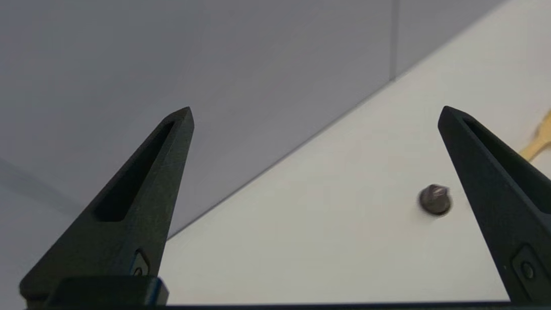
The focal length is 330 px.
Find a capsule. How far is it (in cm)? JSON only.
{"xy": [435, 198], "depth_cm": 35.5}
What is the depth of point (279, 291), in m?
0.36
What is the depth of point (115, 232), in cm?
6.9
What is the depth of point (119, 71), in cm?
27.1
